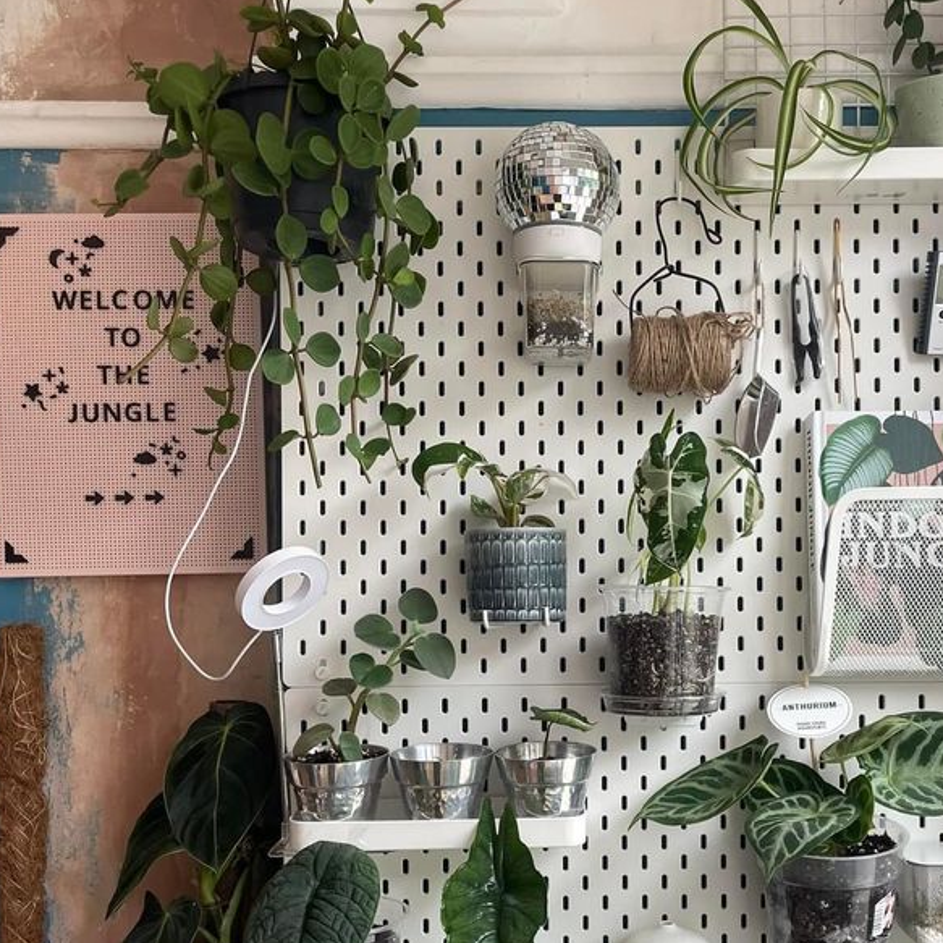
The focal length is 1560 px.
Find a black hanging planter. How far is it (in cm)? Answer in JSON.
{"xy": [300, 190], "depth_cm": 145.7}
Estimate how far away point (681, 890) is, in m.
1.61
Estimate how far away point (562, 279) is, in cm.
153.0
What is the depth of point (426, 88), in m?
1.60
